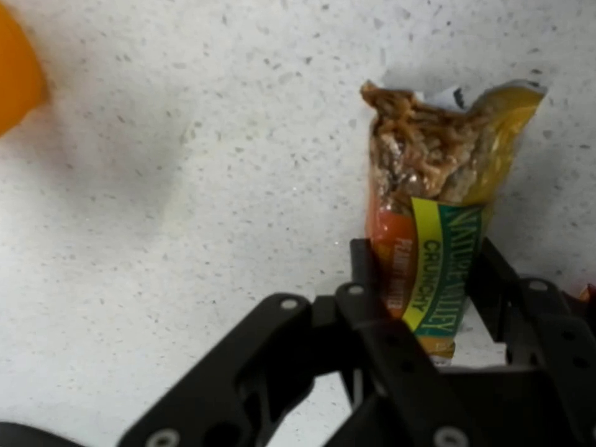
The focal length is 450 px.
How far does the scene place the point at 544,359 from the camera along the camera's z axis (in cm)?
8.5

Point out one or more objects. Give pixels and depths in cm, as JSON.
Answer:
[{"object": "Nature Valley granola bar", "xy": [426, 249], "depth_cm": 14.2}]

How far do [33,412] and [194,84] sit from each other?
313 millimetres

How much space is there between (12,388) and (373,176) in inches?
12.78

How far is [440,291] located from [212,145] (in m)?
0.10

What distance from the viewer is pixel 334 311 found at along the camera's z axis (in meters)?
0.13

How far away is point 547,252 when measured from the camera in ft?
0.55

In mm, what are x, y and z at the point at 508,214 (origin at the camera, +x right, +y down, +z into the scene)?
(78, -3, 162)

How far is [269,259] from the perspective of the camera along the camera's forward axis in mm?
204

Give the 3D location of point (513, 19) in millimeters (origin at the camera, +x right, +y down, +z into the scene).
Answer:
(61, -58, 123)

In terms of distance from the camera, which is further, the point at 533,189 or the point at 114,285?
the point at 114,285

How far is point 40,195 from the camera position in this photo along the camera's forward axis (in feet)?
0.69

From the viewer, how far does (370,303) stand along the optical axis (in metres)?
0.12

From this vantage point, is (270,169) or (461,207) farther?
(270,169)

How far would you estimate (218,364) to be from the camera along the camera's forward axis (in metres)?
0.10

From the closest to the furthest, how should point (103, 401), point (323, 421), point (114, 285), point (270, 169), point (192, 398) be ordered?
1. point (192, 398)
2. point (270, 169)
3. point (114, 285)
4. point (323, 421)
5. point (103, 401)

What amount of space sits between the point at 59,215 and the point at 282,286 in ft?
0.35

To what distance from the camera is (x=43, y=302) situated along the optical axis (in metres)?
0.26
